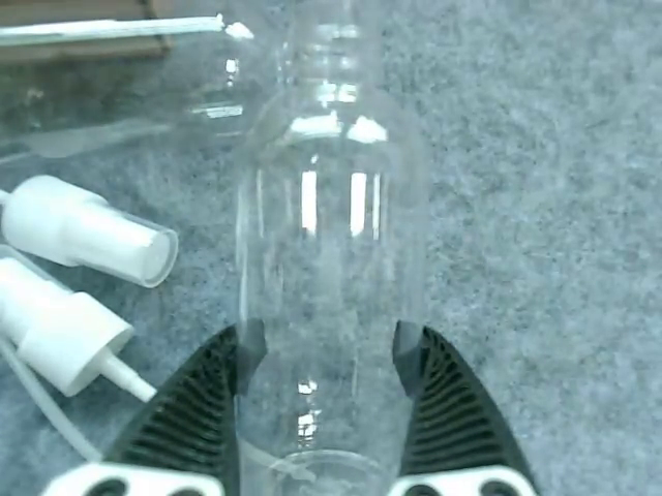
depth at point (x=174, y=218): 14.5 cm.
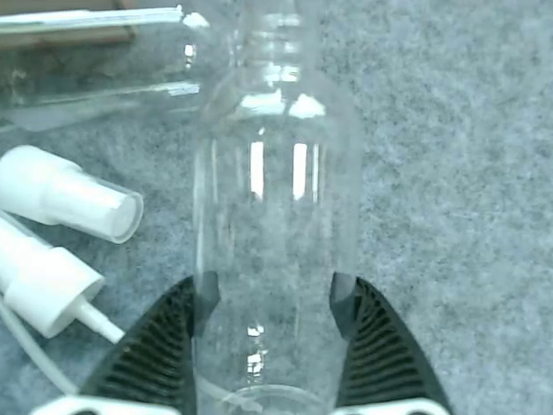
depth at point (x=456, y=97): 16.1 cm.
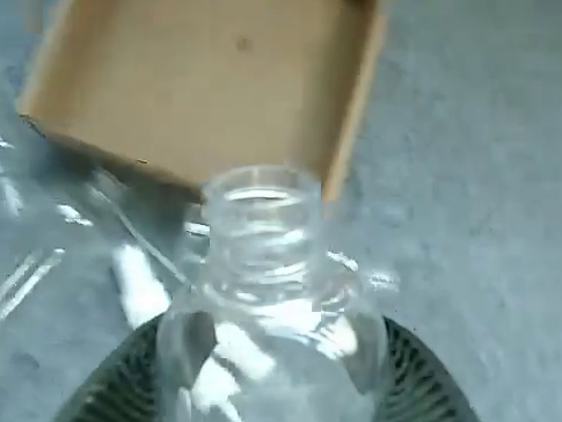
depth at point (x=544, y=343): 29.6 cm.
